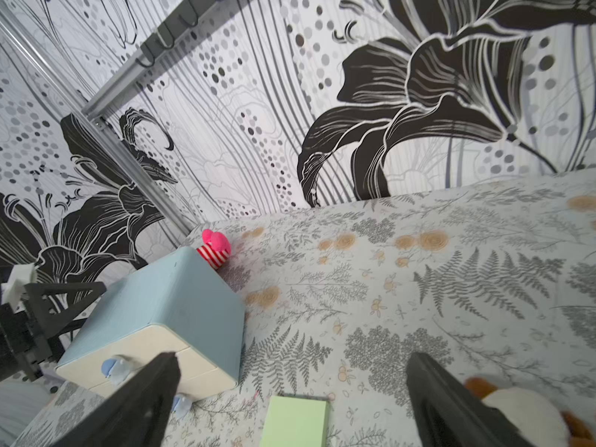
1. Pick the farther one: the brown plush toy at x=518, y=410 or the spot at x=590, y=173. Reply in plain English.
Seen from the camera, of the brown plush toy at x=518, y=410 and the spot at x=590, y=173 the further one is the spot at x=590, y=173.
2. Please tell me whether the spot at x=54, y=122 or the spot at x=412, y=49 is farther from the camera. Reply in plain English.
Of the spot at x=54, y=122 and the spot at x=412, y=49, the more distant from the viewpoint is the spot at x=54, y=122.
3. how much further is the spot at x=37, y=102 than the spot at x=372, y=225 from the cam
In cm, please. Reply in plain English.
The distance from the camera to the spot at x=37, y=102 exceeds that to the spot at x=372, y=225 by 14.1cm.
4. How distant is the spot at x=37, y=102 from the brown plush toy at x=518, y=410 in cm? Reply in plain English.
The brown plush toy at x=518, y=410 and the spot at x=37, y=102 are 101.4cm apart.
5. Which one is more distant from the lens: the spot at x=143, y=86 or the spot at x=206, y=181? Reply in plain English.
Between the spot at x=143, y=86 and the spot at x=206, y=181, the one lying at greater depth is the spot at x=206, y=181.
